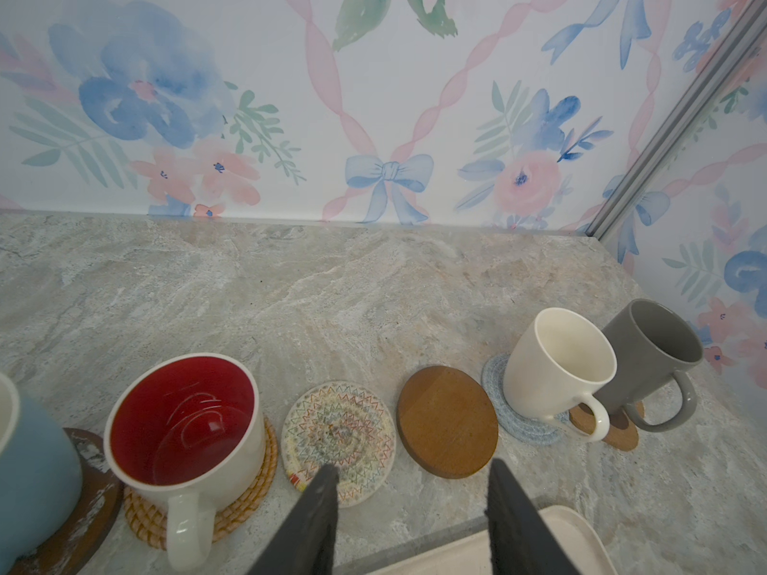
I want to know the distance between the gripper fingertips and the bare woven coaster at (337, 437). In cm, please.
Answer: 22.7 cm.
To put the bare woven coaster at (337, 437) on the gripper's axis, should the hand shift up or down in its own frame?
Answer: Down.
